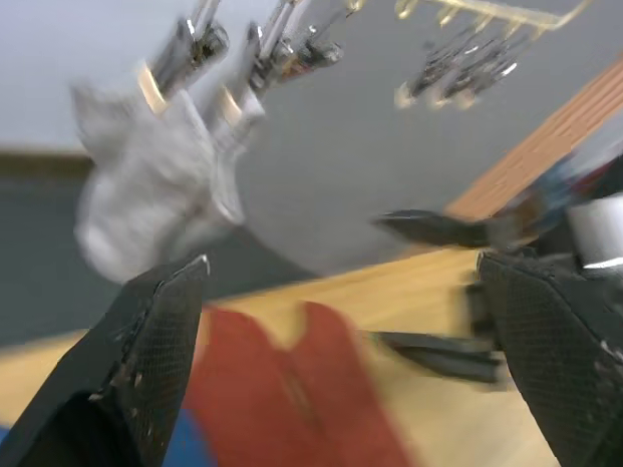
Input: The spot at column 506, row 293 closer than 20 cm to the lens? Yes or no?
Output: Yes.
Input: Would you say the spot at column 172, row 269 sits under 5 cm away from the camera? Yes or no?
Output: No.
Input: how far away is the spot at column 562, row 336 from the camera in this shot
No need to be exact.
Output: 7 cm.
Input: Between the spot at column 113, row 394 and the spot at column 509, row 301, what's closest to the camera?
Output: The spot at column 113, row 394.
Input: distance camera the spot at column 147, row 313
No need to be exact.
Output: 7 cm.
